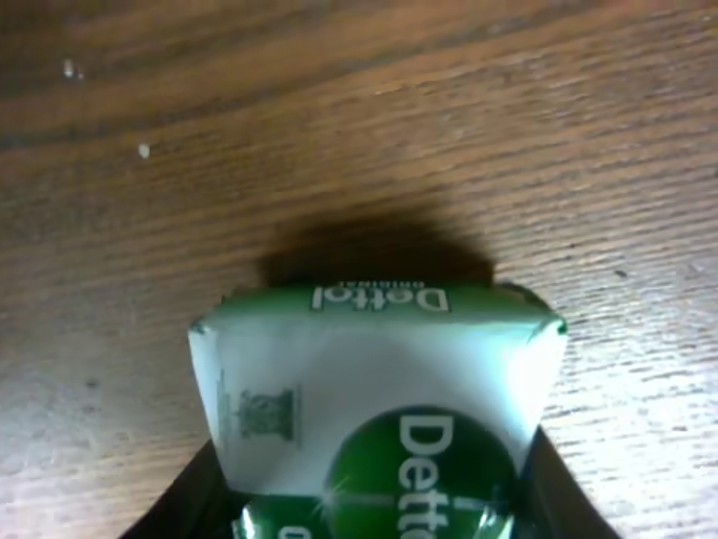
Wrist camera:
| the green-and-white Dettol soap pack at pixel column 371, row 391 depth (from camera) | 67 mm. |
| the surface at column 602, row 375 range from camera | 100 mm. |
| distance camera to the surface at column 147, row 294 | 95 mm. |
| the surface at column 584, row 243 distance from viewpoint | 93 mm. |
